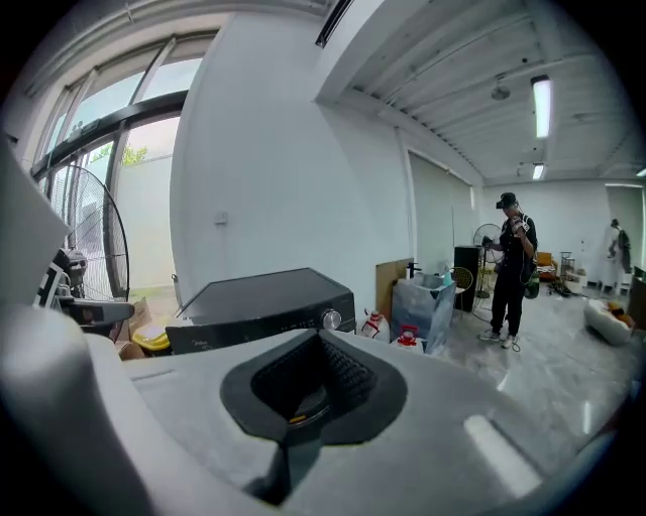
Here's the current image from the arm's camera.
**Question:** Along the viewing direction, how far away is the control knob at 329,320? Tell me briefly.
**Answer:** 0.429 m.

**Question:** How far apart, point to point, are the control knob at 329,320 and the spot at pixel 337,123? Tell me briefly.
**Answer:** Best guess: 1.641 m.

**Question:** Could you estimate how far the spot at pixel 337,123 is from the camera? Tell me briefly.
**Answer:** About 1.178 m from the camera.

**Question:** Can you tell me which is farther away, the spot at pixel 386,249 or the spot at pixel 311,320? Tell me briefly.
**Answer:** The more distant is the spot at pixel 386,249.

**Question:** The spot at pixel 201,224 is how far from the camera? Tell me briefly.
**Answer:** Approximately 0.881 m.

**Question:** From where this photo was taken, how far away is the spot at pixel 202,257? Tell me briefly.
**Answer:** Approximately 0.902 m.

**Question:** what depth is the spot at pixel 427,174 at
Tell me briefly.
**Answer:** Estimated at 1.966 m.

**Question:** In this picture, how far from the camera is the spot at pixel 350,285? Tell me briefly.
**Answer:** Its depth is about 1.387 m.

